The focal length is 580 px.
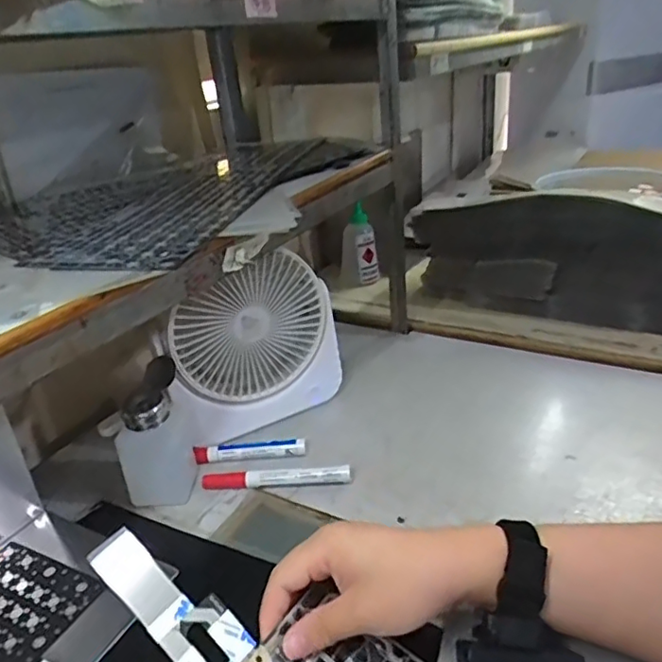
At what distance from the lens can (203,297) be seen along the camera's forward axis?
1.804 feet

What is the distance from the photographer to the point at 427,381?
2.237 feet

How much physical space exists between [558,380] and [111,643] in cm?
51.3

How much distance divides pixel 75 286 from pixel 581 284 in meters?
0.687

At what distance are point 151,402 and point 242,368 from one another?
0.110 metres

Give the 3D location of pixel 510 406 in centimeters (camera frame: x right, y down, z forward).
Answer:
(19.4, 8.1, 62.8)

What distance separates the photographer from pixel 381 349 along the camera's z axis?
2.517 ft

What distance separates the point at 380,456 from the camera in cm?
58.2

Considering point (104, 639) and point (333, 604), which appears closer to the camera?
point (333, 604)

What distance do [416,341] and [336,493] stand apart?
0.986 ft

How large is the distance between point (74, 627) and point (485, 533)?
307mm

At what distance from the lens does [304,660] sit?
0.363 m

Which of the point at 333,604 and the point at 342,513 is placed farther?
the point at 342,513

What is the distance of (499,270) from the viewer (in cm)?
82.2

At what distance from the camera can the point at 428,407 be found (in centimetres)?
64.0

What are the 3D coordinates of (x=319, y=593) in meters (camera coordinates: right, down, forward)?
(-0.008, 0.178, 0.394)

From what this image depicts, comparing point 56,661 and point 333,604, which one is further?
point 56,661

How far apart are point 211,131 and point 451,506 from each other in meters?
0.584

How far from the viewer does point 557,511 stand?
510 mm

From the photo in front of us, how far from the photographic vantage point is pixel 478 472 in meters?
0.548

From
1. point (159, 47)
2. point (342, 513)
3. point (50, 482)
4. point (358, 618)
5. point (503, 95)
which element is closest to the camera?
point (358, 618)

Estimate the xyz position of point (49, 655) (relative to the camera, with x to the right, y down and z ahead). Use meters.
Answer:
(-0.199, 0.230, 0.411)

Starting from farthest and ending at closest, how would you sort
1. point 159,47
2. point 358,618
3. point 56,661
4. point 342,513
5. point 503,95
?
point 503,95
point 159,47
point 342,513
point 56,661
point 358,618
